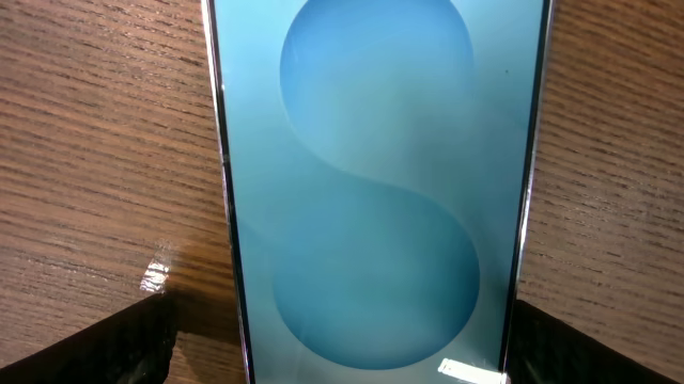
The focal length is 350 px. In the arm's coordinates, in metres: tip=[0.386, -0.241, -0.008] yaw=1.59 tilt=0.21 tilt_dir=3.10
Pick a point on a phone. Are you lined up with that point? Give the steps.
Phone: pixel (373, 192)
Where the gripper would land: (339, 315)
Gap right in the picture ~ 0.009 m
Gap up in the picture ~ 0.036 m
Picture right, in the arm's axes = (cos(yaw), sin(yaw)) = (cos(1.59), sin(1.59)) = (-0.019, 1.000)
Picture up, in the arm's axes = (-sin(yaw), cos(yaw)) = (-1.000, -0.019)
Move = gap right * picture right + gap up * picture up = 0.009 * (-0.019, 1.000) + 0.036 * (-1.000, -0.019) = (-0.036, 0.008) m
New position = tip + move = (0.386, -0.241) + (-0.036, 0.008) = (0.350, -0.233) m
Length of the move = sqrt((-0.036)**2 + 0.008**2) = 0.037 m
Lined up (within 0.02 m)? 0.037 >= 0.02, so no
